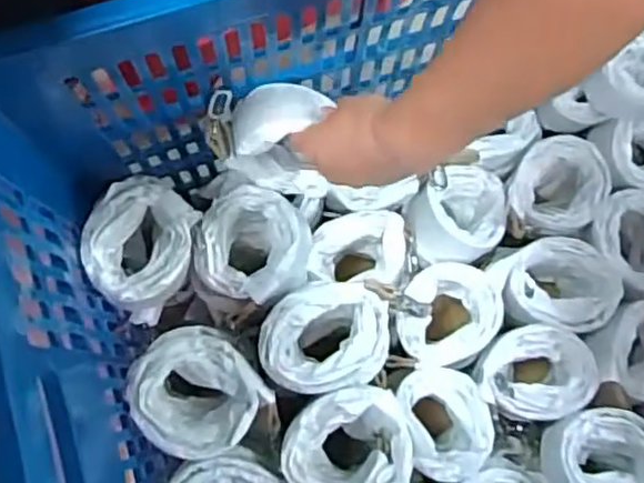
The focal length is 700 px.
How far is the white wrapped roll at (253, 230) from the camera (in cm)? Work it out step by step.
Opposite edges: (255, 185), (255, 303)
Real span ≈ 10.2 cm
Span in pixels = 303 - 185 = 118 px
Depth = focal length × real span / span in pixels = 700 × 10.2 / 118 = 60.5 cm
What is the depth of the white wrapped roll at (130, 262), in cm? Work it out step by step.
Opposite edges: (140, 175), (140, 324)
Real span ≈ 12.9 cm
Span in pixels = 324 - 175 = 149 px
Depth = focal length × real span / span in pixels = 700 × 12.9 / 149 = 60.6 cm
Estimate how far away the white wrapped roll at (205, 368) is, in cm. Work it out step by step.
Opposite edges: (153, 341), (235, 446)
Real span ≈ 10.9 cm
Span in pixels = √((235 - 153)² + (446 - 341)²) = 133 px
Depth = focal length × real span / span in pixels = 700 × 10.9 / 133 = 57.4 cm
